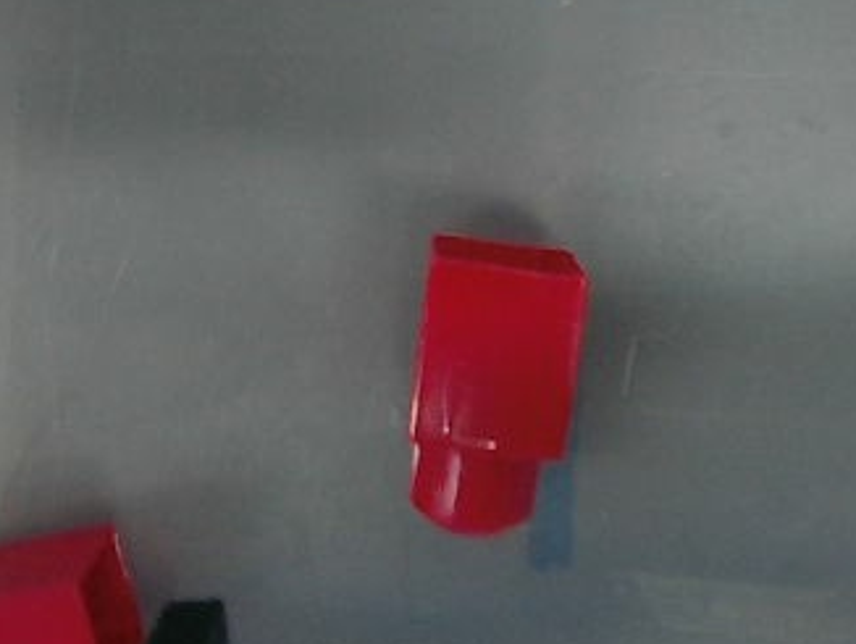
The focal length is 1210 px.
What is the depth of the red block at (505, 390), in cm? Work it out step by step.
Real size: about 3.1 cm
Opposite edges: (417, 379), (573, 399)
Size in the image = sqrt((573 - 417)^2 + (399 - 379)^2) = 157 px
Depth = focal length * real size / size in the image = 1210 * 3.1 / 157 = 23.9 cm
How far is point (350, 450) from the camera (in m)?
0.272
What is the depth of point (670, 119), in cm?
26.9
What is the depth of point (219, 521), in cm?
27.2
